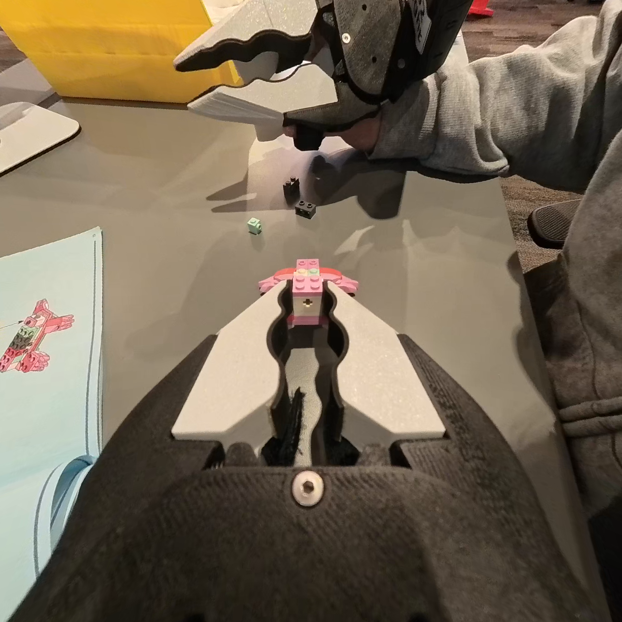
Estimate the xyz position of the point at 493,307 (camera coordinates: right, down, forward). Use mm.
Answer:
(128, -3, 183)

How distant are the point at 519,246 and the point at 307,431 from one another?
1316 millimetres

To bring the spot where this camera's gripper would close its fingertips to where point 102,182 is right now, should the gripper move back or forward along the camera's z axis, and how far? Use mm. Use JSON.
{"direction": "forward", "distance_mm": 120}

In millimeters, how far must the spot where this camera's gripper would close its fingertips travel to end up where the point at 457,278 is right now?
119

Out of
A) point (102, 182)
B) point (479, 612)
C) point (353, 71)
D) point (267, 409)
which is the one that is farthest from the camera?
point (102, 182)

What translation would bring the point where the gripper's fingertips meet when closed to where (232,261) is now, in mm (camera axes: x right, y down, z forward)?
(-64, -25, 60)

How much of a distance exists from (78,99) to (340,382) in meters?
0.560

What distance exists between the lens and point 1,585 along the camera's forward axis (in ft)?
0.330

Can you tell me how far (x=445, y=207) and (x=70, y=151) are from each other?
0.419 m

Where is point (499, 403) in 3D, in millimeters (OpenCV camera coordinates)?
(109, 54, 151)

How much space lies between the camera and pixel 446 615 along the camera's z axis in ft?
0.121

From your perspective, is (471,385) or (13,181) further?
(13,181)

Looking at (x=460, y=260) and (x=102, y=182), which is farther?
(x=102, y=182)

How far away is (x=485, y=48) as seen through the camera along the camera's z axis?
83.43 inches

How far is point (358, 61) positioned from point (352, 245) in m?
0.123

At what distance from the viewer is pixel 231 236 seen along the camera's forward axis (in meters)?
0.227

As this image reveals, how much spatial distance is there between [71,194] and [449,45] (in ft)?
1.157

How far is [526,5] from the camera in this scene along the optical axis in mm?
2614

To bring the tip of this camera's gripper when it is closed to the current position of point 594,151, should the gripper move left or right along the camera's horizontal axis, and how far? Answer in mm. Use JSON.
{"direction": "right", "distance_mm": 245}

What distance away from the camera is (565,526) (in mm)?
123

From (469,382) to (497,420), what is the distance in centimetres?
2.4

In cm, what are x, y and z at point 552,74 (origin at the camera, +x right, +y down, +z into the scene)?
(18.9, -18.5, 20.5)

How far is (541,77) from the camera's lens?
0.679 ft

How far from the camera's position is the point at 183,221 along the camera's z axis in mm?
238

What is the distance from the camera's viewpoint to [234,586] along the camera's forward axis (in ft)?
0.129

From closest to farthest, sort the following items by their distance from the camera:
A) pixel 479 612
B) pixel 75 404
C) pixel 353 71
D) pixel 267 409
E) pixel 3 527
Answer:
pixel 479 612 → pixel 267 409 → pixel 3 527 → pixel 75 404 → pixel 353 71

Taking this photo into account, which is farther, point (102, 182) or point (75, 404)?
point (102, 182)
